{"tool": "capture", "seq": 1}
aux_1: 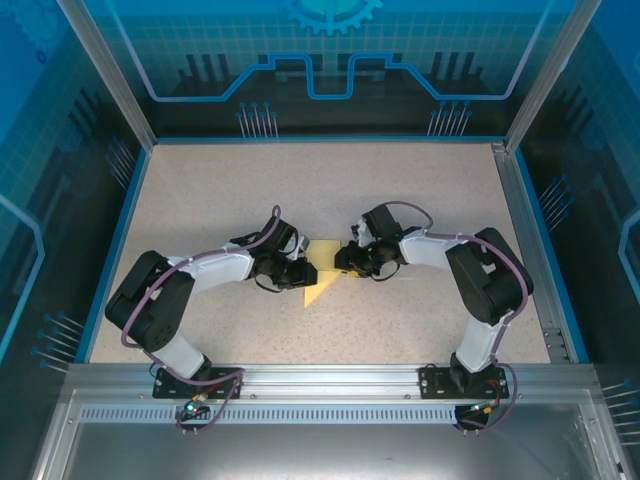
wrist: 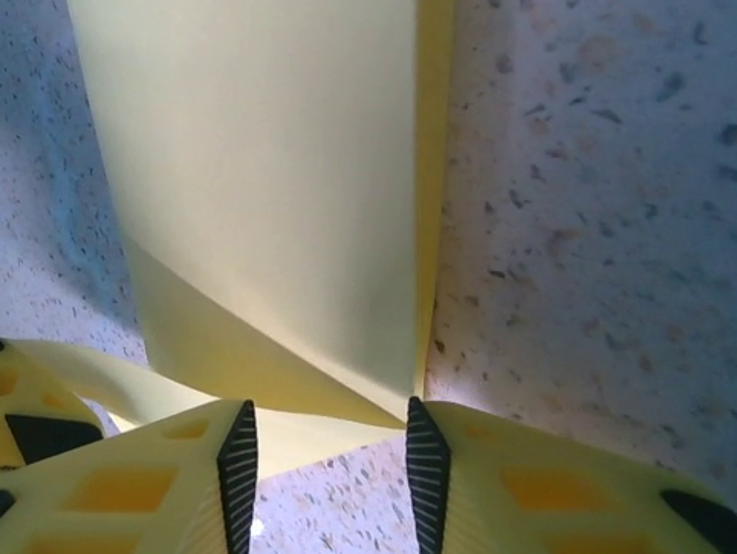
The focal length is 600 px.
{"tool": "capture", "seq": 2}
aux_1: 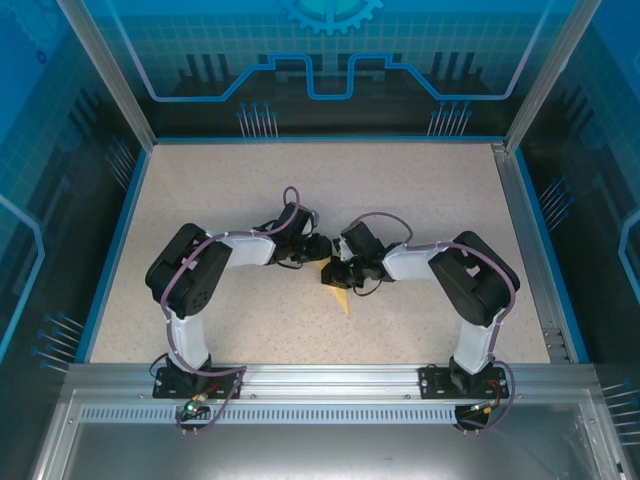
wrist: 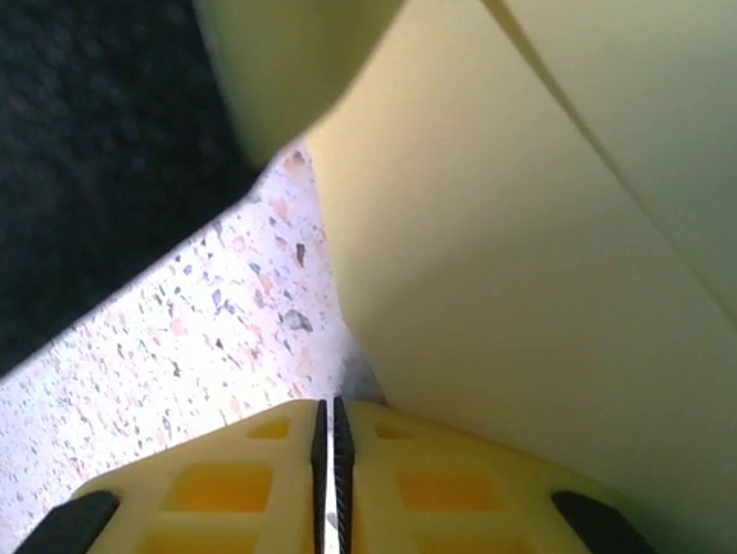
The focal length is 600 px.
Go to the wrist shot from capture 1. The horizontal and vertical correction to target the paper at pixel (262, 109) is 1 cm left and 4 cm up.
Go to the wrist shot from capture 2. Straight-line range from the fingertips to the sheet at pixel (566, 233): 5 cm.
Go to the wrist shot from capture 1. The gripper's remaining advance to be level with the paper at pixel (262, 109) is 3 cm.
